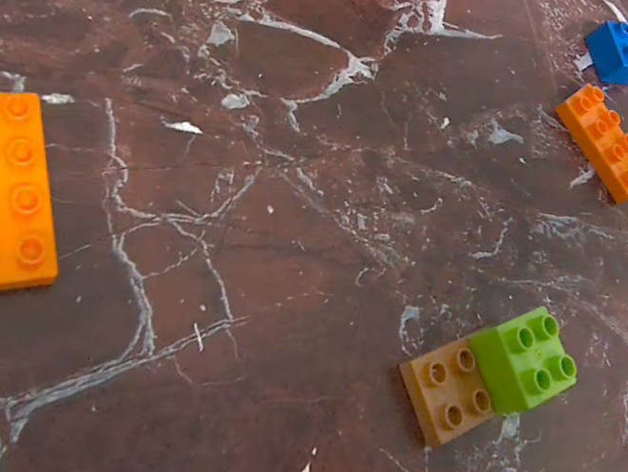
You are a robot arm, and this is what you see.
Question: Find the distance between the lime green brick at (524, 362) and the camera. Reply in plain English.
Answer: Depth: 10.3in.

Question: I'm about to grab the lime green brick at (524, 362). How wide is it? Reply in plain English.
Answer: 1.4in wide.

